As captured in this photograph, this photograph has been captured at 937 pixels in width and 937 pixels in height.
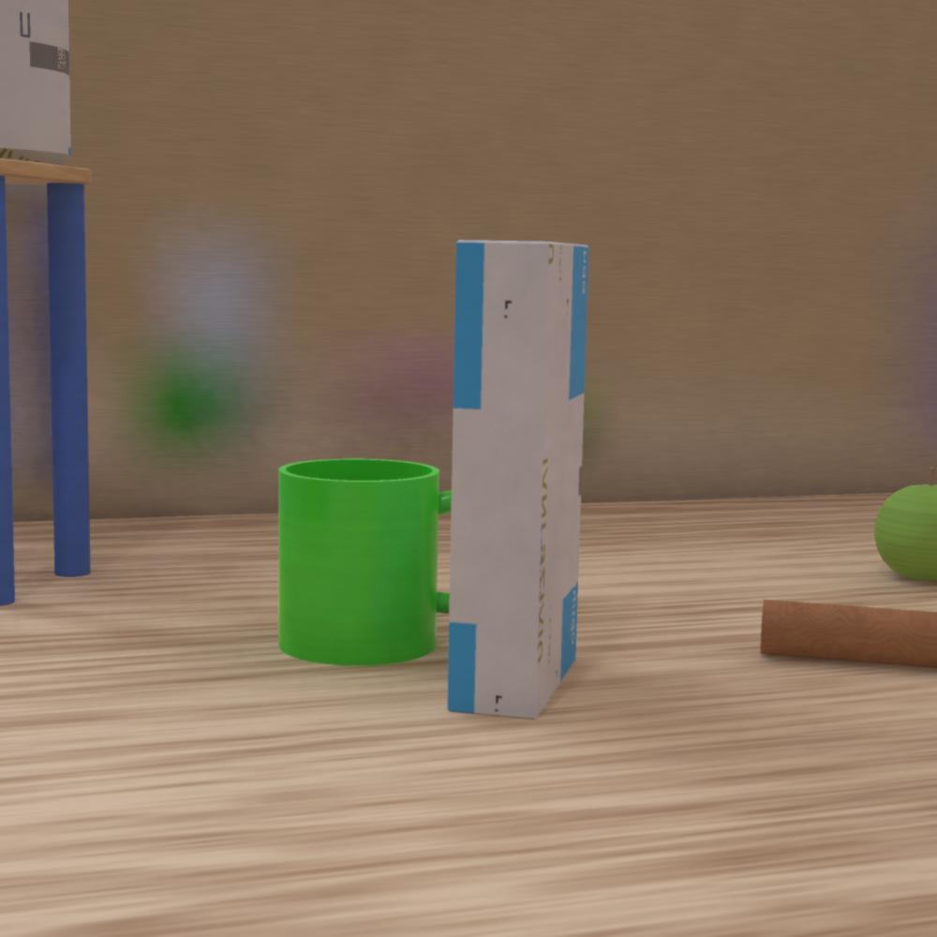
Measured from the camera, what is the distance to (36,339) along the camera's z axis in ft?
3.15

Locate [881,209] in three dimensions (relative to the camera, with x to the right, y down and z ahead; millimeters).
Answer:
(319, -200, 1135)

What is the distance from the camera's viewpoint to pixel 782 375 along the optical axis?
44.48 inches

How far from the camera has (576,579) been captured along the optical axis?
652 millimetres

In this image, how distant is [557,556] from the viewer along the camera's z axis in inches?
23.63

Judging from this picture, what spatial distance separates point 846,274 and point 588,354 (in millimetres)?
221

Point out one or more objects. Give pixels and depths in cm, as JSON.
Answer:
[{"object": "box", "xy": [515, 472], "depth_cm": 56.3}]

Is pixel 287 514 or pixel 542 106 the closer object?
pixel 287 514

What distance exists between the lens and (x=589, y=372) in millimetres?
1081

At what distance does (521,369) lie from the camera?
1.828 ft

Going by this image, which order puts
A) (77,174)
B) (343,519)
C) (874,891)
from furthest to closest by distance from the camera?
1. (77,174)
2. (343,519)
3. (874,891)

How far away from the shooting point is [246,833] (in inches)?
17.97

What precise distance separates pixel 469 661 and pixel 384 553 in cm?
8.4

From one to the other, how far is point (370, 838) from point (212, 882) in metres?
0.06

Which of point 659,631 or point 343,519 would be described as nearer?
point 343,519

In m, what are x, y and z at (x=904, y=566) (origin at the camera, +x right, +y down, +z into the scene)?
(0.247, 0.055, 0.831)

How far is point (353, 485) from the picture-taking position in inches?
24.98

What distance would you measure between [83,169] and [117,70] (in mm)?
202
